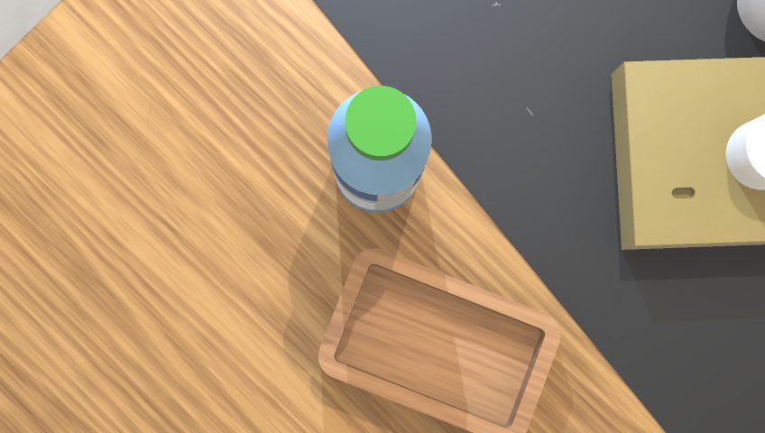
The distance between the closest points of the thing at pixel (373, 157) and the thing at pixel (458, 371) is 22 mm.
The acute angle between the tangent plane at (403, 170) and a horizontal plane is 69°.
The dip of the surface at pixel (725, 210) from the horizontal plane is 0°.
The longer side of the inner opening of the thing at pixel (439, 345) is 102 mm.
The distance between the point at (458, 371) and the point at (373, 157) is 175 mm.
